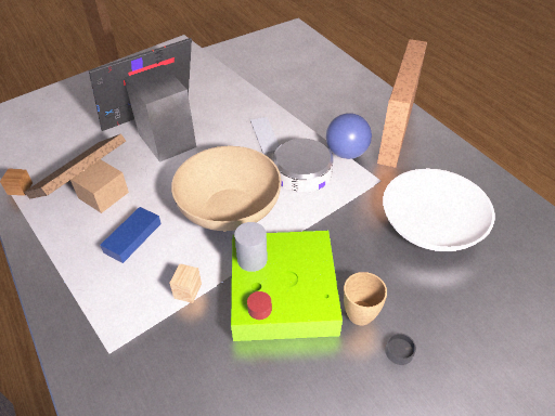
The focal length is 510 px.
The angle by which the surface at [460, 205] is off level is 37°.
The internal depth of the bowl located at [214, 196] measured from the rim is 0.046 m.
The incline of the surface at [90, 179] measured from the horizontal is 0°.
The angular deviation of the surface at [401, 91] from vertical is 90°.
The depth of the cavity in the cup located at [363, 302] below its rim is 0.046 m.
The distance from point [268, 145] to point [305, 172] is 0.111 m.
